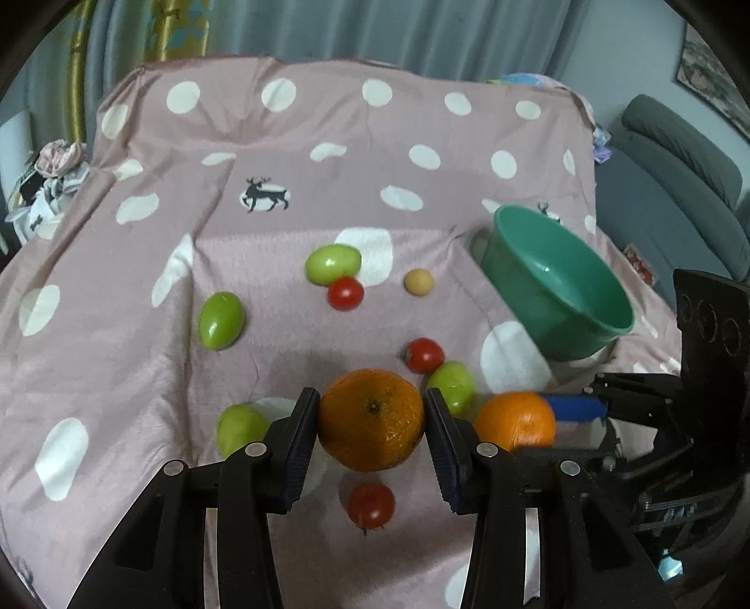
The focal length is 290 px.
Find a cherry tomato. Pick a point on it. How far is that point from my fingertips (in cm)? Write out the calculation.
Where the fingertips would meet: pixel (372, 395), depth ≈ 13.1 cm
Cherry tomato: pixel (423, 358), depth ≈ 21.0 cm
Ahead = object depth − fingertip depth = 21.0 − 13.1 = 7.9 cm
Right of the fingertips ≈ 3.7 cm
Down from the fingertips ≈ -0.6 cm
Total distance = √(ahead² + right² + down²) = √(7.9² + 3.7² + (-0.6)²) = 8.7 cm
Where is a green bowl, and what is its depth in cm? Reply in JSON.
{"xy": [566, 309], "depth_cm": 20.5}
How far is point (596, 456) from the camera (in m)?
0.091
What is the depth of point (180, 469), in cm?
6.2
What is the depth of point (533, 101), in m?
0.495
